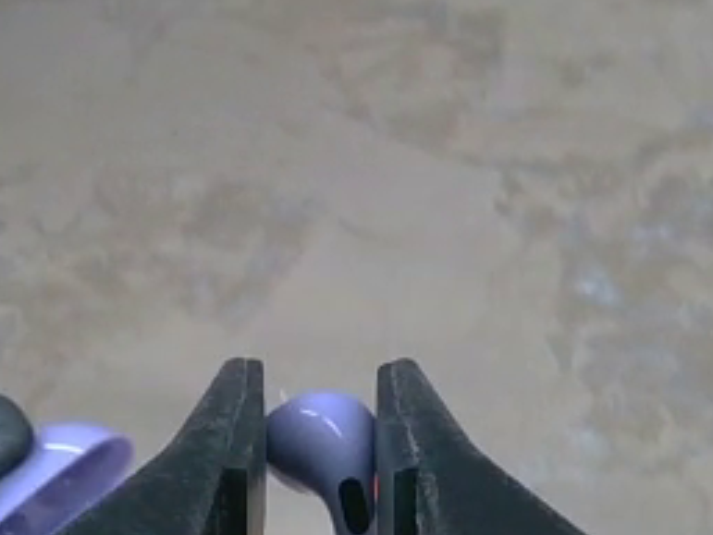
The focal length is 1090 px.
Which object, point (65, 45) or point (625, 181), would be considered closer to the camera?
point (625, 181)

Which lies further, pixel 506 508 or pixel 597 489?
pixel 597 489

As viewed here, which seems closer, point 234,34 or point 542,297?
point 542,297

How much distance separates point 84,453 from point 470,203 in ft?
1.022

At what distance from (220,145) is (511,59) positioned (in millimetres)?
158

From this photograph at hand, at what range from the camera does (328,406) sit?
0.149 m

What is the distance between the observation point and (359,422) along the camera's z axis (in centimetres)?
14.8

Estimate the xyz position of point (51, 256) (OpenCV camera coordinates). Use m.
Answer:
(-0.159, -0.006, 0.564)

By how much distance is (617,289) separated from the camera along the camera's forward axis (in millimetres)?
451

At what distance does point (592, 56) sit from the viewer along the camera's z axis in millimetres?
539

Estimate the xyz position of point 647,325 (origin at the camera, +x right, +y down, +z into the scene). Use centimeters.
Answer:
(11.6, 2.3, 43.6)

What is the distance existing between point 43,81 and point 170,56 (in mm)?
87

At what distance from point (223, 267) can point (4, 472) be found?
1.027 ft

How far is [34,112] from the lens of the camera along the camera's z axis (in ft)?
2.124

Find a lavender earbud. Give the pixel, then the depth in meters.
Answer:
(331,455), 0.145 meters

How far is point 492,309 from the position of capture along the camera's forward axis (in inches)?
18.23

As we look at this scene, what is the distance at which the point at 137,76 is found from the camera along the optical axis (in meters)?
0.638

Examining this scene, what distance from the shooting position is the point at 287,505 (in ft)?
1.419
